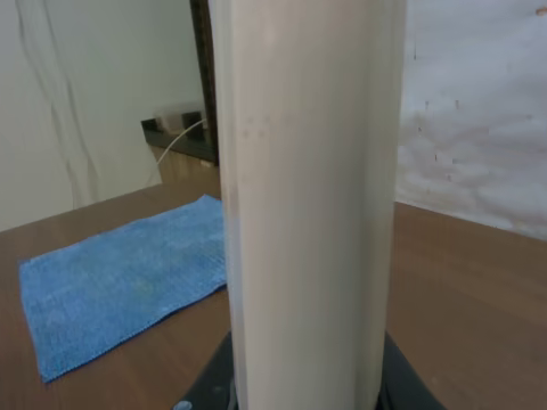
please estimate depth for the cloth seen at (124,290)
Use mm. ~450 millimetres.
Identify whichever of the spot at pixel (177,391) and the spot at pixel (223,314) lies farther from the camera. The spot at pixel (223,314).
what depth is the spot at pixel (180,350) at
Use mm. ~345 millimetres.
The cloth seen at (124,290) to the spot at pixel (180,350), how far (mm)? ~141 millimetres.
What's the camera's distance to the spot at pixel (445,156) (mm)? ~483 millimetres.
Which sits further from the lens, the spot at pixel (158,71) or the spot at pixel (189,338)? The spot at pixel (158,71).
depth from camera for the spot at pixel (144,43)
Use mm. ~1537 millimetres.
